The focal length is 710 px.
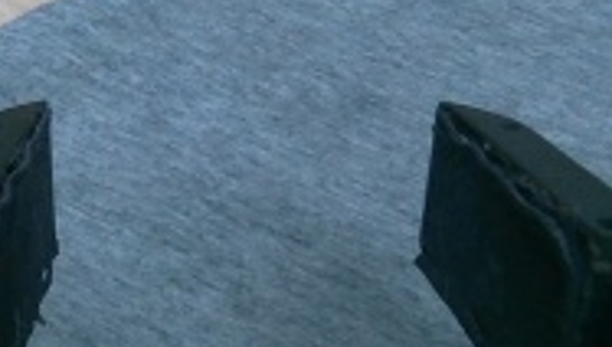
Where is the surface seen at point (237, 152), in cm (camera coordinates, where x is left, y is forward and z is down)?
(1.3, 13.6, -0.4)

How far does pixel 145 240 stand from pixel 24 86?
4.0 centimetres

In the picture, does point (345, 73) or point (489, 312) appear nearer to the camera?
point (489, 312)

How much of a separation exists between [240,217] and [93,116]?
35mm

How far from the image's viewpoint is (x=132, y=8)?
14.1cm

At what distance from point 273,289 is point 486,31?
71 mm

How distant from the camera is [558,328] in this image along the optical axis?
0.259 ft

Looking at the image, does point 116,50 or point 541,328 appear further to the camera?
point 116,50

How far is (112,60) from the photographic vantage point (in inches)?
5.43

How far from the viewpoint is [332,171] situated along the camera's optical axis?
0.137 metres

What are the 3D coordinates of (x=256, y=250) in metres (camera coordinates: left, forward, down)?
(0.009, 0.129, 0.014)

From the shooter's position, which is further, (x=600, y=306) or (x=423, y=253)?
(x=423, y=253)

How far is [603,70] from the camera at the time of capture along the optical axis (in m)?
0.154

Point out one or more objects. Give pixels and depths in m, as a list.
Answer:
- grey beanie [273,93]: 0.142 m

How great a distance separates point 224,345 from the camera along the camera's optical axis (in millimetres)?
121

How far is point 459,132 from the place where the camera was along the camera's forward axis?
0.097 m

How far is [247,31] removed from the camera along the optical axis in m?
0.146
